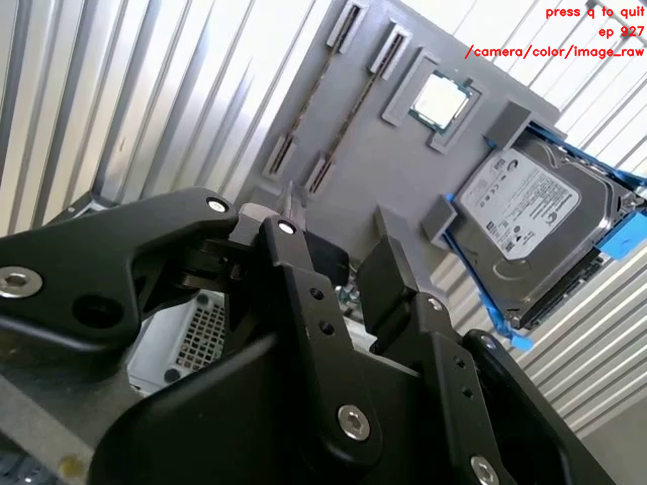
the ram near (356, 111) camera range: 316 mm
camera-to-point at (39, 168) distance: 350 mm
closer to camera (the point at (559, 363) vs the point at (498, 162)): the point at (498, 162)
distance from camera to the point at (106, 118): 330 mm
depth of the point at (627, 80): 320 mm
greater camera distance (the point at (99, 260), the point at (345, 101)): the point at (345, 101)
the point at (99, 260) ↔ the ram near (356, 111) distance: 277 mm
